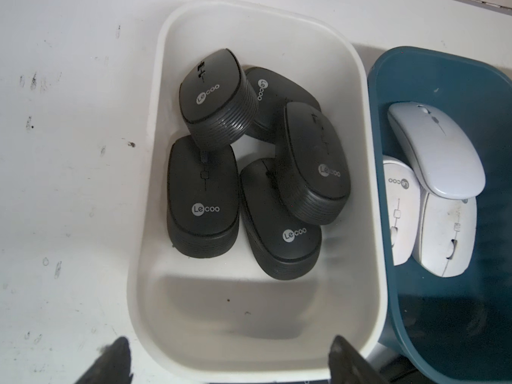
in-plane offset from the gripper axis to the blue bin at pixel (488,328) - Right 237 millimetres and down 110 millimetres.
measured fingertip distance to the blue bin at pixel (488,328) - 278 millimetres.
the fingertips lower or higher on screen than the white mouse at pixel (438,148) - Lower.
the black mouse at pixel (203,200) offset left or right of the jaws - Left 19 millimetres.
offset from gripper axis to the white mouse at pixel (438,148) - Right 186 millimetres and up 27 millimetres.
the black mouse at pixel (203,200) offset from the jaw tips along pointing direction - 112 millimetres.
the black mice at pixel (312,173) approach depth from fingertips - 109 millimetres.
